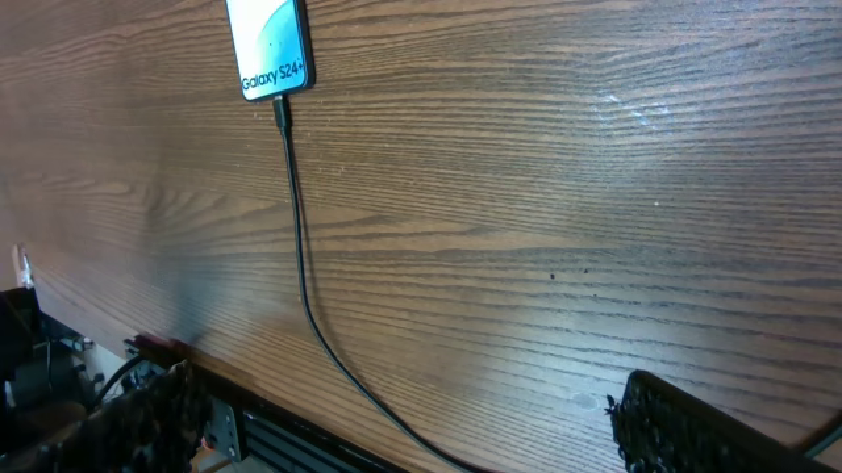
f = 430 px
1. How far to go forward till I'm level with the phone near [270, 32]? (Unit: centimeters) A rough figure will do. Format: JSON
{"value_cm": 26}
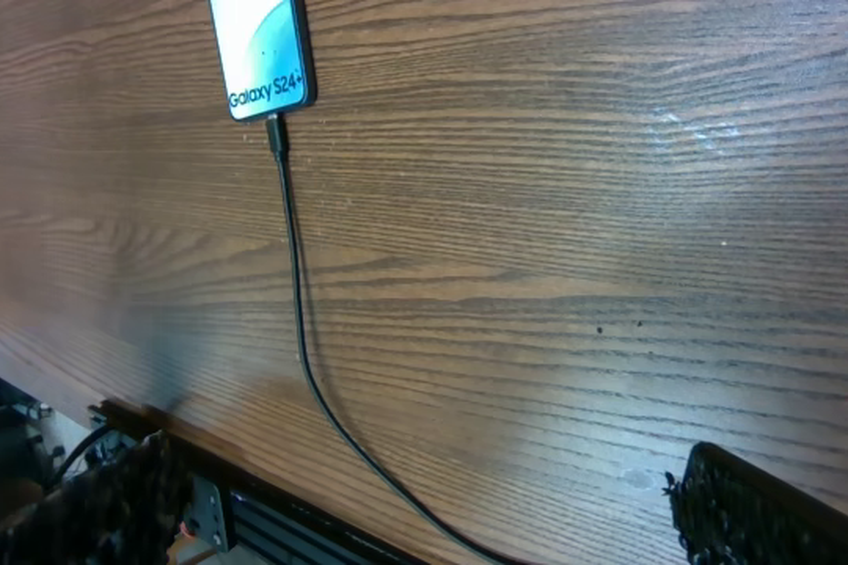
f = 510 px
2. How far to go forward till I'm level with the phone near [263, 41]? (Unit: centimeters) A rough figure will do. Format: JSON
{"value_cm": 26}
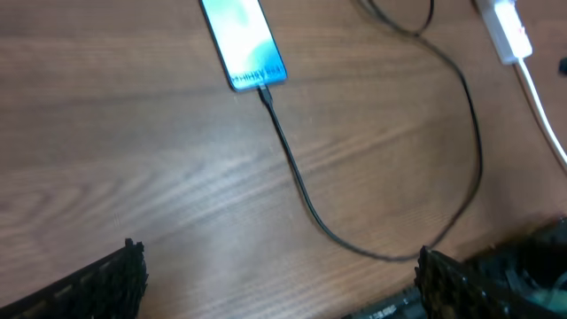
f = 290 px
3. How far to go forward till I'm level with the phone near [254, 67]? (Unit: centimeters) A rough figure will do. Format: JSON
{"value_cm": 30}
